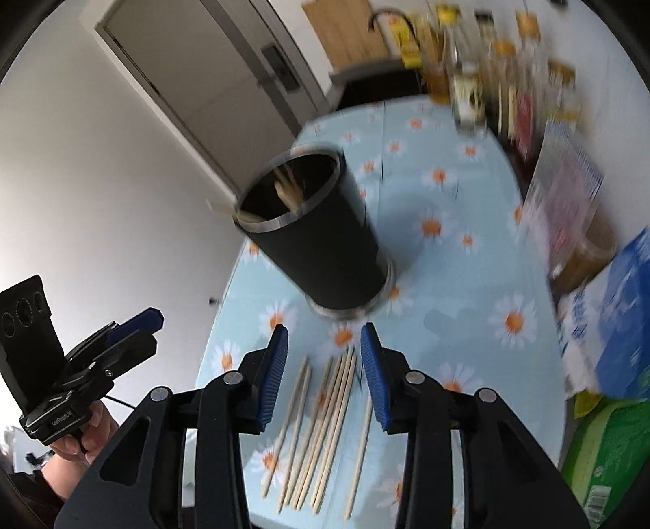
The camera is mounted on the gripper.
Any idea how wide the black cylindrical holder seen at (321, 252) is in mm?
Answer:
roughly 95 millimeters
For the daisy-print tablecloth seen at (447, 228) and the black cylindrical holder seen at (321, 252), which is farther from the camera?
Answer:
the daisy-print tablecloth
